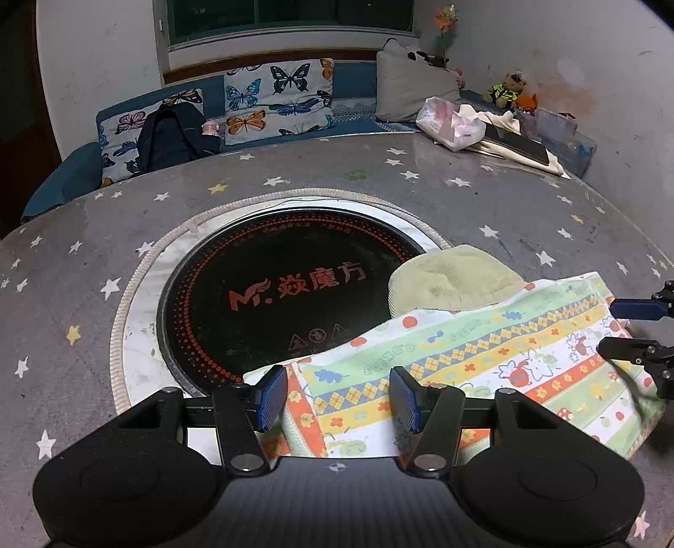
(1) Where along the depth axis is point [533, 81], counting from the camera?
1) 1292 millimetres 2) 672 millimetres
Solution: 1) 1292 millimetres
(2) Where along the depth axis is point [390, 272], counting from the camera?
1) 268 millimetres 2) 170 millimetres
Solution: 1) 268 millimetres
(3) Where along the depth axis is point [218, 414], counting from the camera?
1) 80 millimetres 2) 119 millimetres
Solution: 1) 80 millimetres
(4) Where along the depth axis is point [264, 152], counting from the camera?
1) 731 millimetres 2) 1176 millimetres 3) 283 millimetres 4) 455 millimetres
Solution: 4) 455 millimetres
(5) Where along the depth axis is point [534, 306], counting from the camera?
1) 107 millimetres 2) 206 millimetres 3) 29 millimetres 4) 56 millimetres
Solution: 2) 206 millimetres
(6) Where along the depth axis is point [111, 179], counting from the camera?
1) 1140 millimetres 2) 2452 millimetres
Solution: 1) 1140 millimetres
